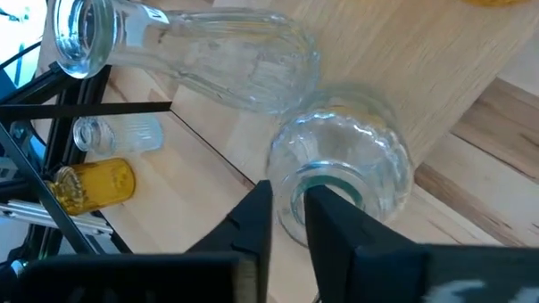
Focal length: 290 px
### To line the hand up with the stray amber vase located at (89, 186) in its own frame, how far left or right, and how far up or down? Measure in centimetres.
It's 21.5 cm left and 11.6 cm down in the gripper's frame.

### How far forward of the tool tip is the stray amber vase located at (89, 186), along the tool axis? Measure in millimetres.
Approximately 210 mm.

